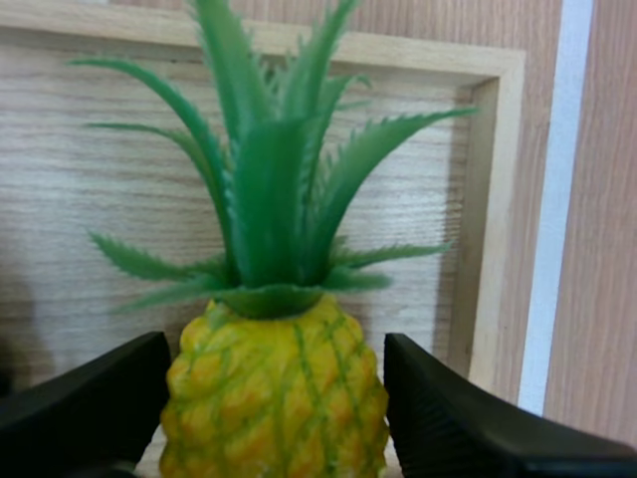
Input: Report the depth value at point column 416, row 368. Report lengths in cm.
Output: 8.9 centimetres
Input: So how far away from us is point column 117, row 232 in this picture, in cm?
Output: 11.9 centimetres
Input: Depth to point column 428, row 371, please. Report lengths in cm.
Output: 8.7 centimetres
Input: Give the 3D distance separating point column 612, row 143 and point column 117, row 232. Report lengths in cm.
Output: 18.1 centimetres
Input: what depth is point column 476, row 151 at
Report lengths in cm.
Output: 12.5 centimetres
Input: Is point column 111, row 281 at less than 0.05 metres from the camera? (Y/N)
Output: N
